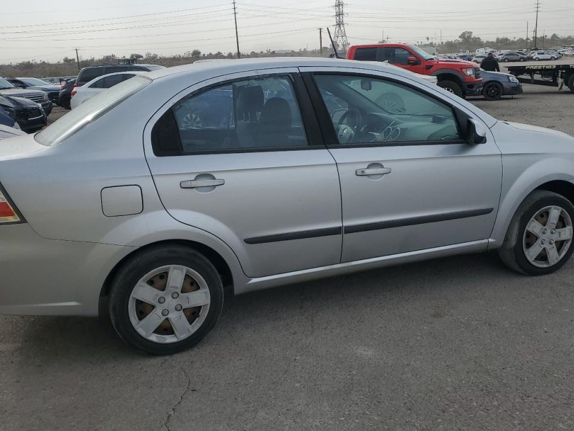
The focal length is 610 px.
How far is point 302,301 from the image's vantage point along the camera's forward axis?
171 inches

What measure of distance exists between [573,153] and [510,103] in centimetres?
1577

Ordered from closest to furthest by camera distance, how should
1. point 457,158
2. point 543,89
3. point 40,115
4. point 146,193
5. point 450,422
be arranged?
point 450,422 → point 146,193 → point 457,158 → point 40,115 → point 543,89

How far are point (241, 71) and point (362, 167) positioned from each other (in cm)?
98

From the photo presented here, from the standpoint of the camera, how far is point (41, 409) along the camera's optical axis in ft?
10.2

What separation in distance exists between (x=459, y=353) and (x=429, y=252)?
3.01 feet

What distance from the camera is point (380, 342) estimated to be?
3.69m

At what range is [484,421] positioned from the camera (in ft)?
9.38

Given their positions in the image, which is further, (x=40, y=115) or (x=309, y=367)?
(x=40, y=115)

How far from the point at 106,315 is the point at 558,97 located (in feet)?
66.6

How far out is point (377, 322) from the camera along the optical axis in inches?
155

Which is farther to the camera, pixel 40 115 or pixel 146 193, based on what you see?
pixel 40 115

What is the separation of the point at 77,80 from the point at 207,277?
1839cm

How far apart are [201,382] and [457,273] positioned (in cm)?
232

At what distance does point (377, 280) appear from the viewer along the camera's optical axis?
4.66 m

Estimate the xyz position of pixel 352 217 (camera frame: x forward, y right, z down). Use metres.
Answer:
(3.90, 0.42, 0.01)

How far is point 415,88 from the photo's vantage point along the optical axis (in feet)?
14.0

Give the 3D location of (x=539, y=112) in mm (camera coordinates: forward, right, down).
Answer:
(16040, 6682, -2709)

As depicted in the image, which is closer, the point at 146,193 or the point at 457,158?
the point at 146,193

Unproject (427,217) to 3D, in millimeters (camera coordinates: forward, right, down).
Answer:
(4129, 953, 14)

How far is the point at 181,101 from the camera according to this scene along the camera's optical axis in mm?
3606

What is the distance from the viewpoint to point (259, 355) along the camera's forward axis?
3.62m

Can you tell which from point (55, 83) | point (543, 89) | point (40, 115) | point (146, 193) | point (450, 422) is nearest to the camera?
point (450, 422)
